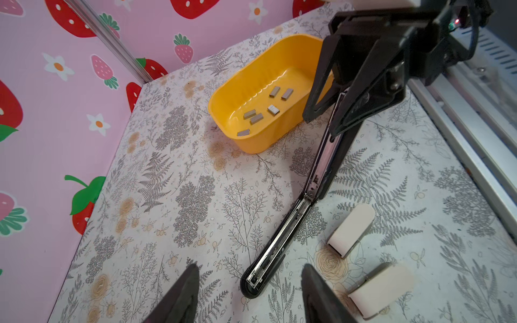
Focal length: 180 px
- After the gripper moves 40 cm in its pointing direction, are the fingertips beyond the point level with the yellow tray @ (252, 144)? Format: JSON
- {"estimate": true}
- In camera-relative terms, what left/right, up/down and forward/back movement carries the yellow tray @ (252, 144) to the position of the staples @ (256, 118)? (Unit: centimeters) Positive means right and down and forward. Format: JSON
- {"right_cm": 1.0, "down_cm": -6.0, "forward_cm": 7.1}
